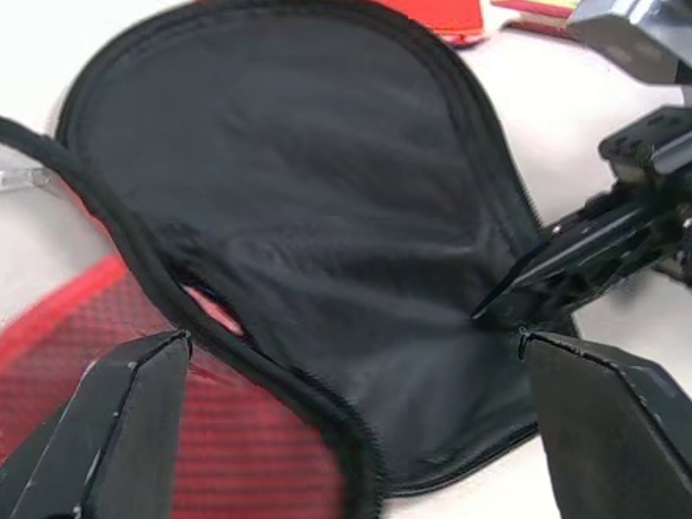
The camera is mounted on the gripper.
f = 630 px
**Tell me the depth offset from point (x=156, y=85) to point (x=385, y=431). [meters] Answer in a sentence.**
I'd say -0.095 metres.

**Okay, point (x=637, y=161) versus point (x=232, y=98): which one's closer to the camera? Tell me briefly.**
Point (x=637, y=161).

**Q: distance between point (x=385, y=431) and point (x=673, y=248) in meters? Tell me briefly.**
Estimated: 0.115 metres.

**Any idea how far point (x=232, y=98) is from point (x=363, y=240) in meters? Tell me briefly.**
Approximately 0.103 metres.

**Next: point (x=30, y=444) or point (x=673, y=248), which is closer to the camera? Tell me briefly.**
Going with point (x=30, y=444).

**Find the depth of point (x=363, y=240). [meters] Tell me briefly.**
Close to 0.244 metres.

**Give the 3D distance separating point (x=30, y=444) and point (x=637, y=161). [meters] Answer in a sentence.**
My estimate is 0.207 metres.

